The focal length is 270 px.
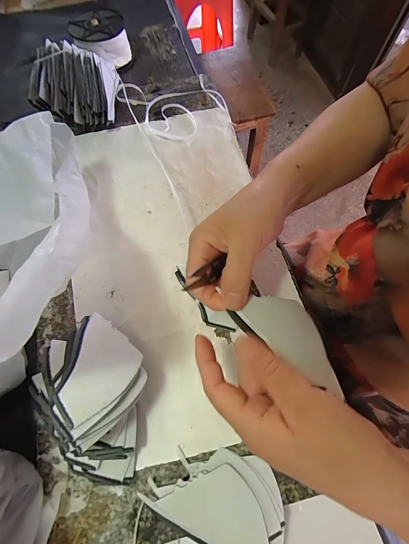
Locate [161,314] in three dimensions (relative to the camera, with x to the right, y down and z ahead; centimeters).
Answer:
(-4.9, 4.7, 30.3)

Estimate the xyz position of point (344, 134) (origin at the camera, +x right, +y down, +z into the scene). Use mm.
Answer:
(138, -137, 265)

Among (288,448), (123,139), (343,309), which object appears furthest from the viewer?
(123,139)

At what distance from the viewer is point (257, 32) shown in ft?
5.686

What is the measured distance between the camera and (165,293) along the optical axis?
31.2cm

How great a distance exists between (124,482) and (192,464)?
0.062 meters

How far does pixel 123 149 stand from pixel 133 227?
0.143 metres

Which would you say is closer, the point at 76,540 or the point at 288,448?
the point at 288,448

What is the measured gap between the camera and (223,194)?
0.357 m

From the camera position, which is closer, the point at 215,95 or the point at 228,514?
the point at 228,514

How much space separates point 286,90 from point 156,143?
5.063 ft

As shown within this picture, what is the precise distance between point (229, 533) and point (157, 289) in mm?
230

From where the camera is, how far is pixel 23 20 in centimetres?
58.5

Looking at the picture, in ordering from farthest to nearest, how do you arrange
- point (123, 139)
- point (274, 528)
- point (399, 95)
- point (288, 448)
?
point (123, 139)
point (399, 95)
point (274, 528)
point (288, 448)

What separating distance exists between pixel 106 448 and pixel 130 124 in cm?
42.6

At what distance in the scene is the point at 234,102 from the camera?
0.763m

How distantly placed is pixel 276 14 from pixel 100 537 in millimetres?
2113

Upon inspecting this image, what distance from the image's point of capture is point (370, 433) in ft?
0.551

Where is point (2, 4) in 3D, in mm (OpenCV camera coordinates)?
(-460, -608, 597)

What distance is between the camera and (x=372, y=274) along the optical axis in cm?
33.3

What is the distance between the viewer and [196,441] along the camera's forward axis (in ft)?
0.836

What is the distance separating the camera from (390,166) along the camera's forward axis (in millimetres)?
277
